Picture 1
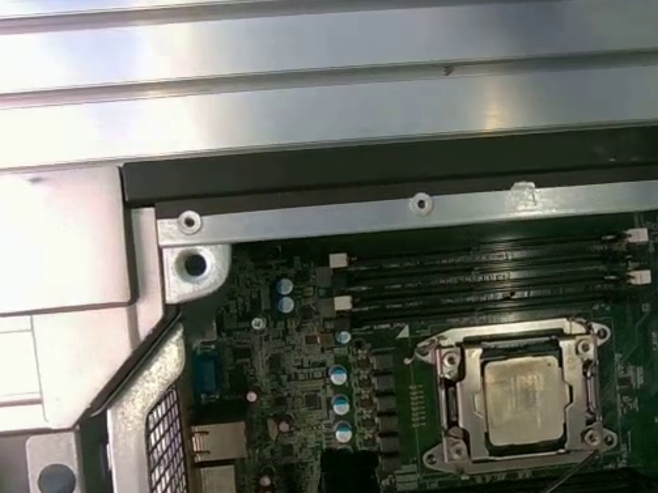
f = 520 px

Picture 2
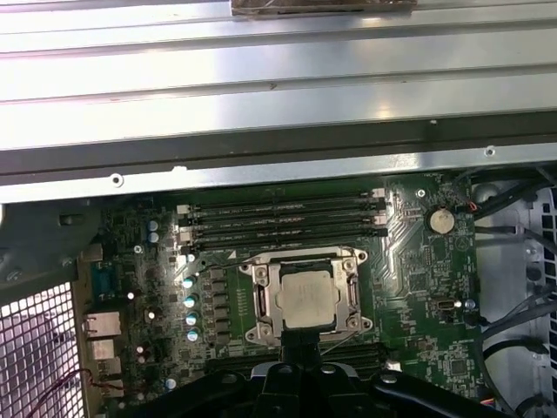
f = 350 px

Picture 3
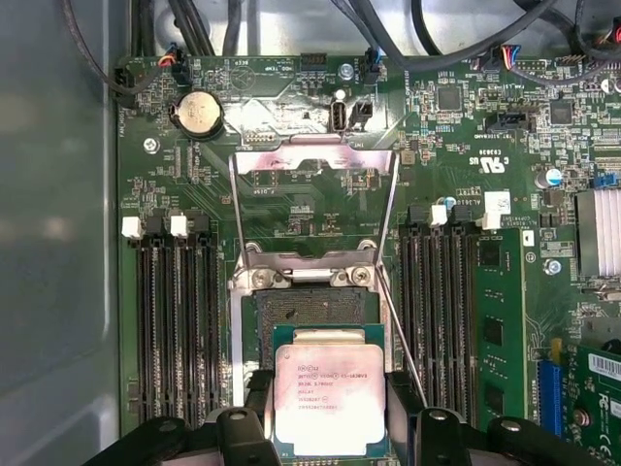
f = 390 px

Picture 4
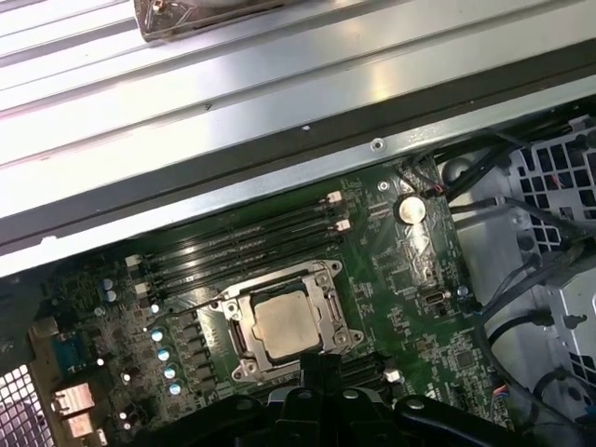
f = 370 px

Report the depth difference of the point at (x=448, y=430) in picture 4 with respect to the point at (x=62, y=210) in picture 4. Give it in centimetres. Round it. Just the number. -3
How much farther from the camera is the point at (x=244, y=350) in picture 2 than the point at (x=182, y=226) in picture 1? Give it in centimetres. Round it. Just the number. 17
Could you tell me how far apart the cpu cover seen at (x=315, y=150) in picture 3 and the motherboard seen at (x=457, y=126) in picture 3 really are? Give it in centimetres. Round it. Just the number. 9
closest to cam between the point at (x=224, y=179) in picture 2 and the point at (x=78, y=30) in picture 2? point at (x=224, y=179) in picture 2
